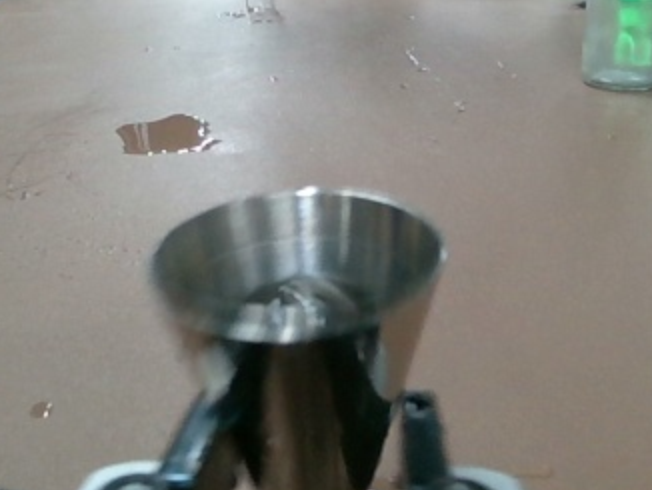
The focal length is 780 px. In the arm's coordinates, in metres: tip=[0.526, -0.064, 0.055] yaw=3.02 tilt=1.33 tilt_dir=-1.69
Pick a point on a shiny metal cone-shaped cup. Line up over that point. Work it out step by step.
Shiny metal cone-shaped cup: pixel (299, 295)
Going straight down, the gripper lands at: (315, 457)
Gap right in the picture ≈ 0.001 m
Gap up in the picture ≈ -0.014 m, after correcting for the viewing angle (in raw pixels, the point is above the landing spot)
Picture right, in the arm's axes = (cos(yaw), sin(yaw)) = (cos(3.02), sin(3.02)) = (-0.993, 0.121)
Picture up, in the arm's axes = (-sin(yaw), cos(yaw)) = (-0.121, -0.993)
Move = gap right × picture right + gap up × picture up = 0.001 × (-0.993, 0.121) + (-0.014) × (-0.121, -0.993) = (0.001, 0.014) m
Target = tip + move = (0.526, -0.064) + (0.001, 0.014) = (0.527, -0.050) m
Distance to move = √(0.001² + 0.014²) = 0.014 m
Lined up before the move (within 0.02 m)? 0.014 < 0.02, so yes
